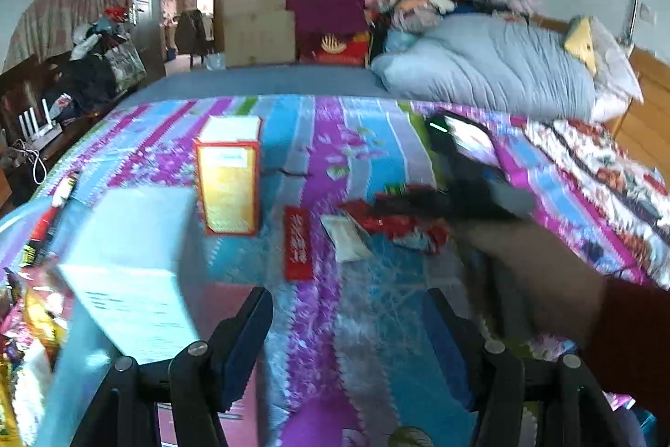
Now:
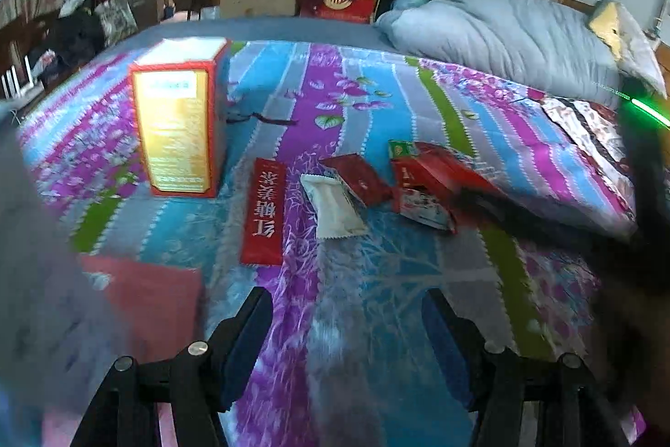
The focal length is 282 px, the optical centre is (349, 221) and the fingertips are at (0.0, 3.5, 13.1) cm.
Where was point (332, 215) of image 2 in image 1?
[346, 245]
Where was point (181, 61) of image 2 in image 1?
[234, 140]
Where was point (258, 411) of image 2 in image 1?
[304, 373]
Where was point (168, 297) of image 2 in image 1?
[232, 307]
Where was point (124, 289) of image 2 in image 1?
[198, 303]
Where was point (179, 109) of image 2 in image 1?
[233, 174]
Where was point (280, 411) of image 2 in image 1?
[319, 370]
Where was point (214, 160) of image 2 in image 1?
[257, 209]
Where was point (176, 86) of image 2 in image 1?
[231, 158]
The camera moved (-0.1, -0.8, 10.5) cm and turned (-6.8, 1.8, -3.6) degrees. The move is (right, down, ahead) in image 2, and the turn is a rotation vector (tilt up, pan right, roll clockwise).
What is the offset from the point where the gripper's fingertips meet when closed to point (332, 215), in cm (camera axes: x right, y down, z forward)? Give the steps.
Same point in image 1: (346, 245)
Lens distortion: small
With the camera's turn undone = (346, 245) rotated by (6.8, -1.8, 3.6) degrees = (337, 211)
Disparity in x = 337 - 332 = 5 px, too small to triangulate
Depth ~ 26.1 cm
Right of the camera = (x - centre x) * depth / focal length = (332 - 349) * 26.1 / 282 = -1.6 cm
Down from the camera = (y - centre y) * depth / focal length = (215 - 221) * 26.1 / 282 = -0.6 cm
Offset = (right, down, depth) - fingertips = (-1.6, -0.6, 26.1) - (0.0, 3.5, 13.1) = (-1.6, -4.1, 13.0) cm
Would closing now pinch that exact spot? no
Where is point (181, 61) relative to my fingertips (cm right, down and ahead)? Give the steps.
Same point in image 1: (234, 140)
Lens distortion: too large to triangulate
Depth ~ 15.7 cm
Right of the camera ~ -12.5 cm
Down from the camera ~ -11.9 cm
Offset = (right, down, depth) - fingertips = (-12.5, -11.9, 15.7) - (0.0, 3.5, 13.1) = (-12.5, -15.4, 2.6) cm
Would closing now pinch that exact spot? no
